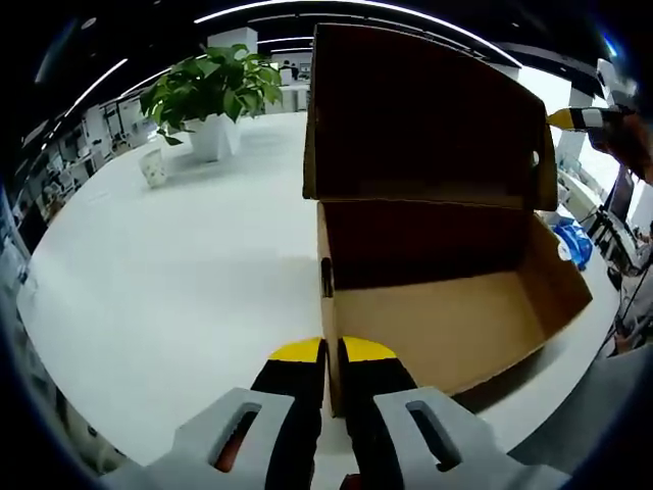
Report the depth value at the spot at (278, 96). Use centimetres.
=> Around 45.3 centimetres
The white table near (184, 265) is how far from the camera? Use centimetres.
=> Around 22.8 centimetres
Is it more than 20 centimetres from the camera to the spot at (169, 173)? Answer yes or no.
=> Yes
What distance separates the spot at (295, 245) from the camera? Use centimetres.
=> Around 26.2 centimetres
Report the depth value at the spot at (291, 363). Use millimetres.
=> Around 84 millimetres
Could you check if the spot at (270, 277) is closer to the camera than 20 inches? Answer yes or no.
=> Yes
